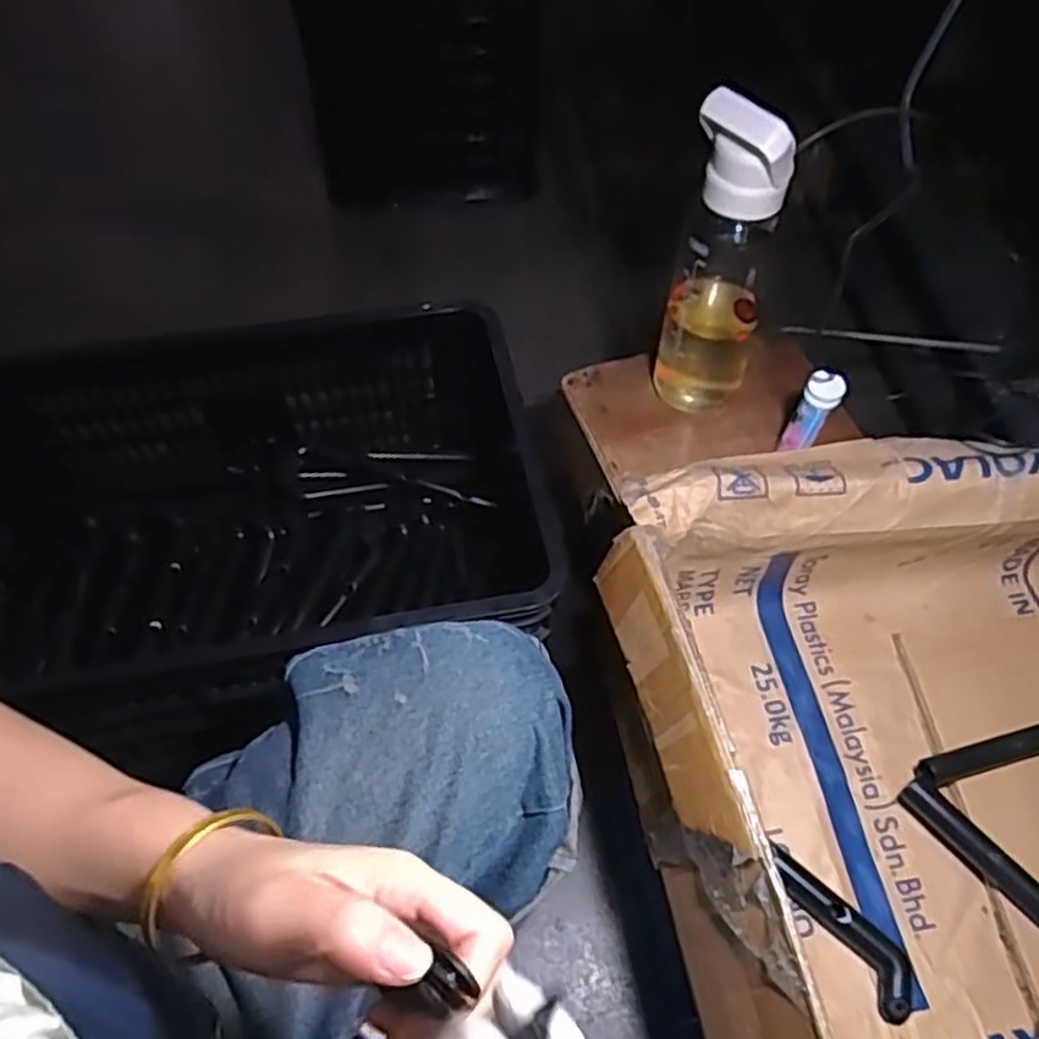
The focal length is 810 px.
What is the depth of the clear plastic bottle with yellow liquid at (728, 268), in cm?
74.8
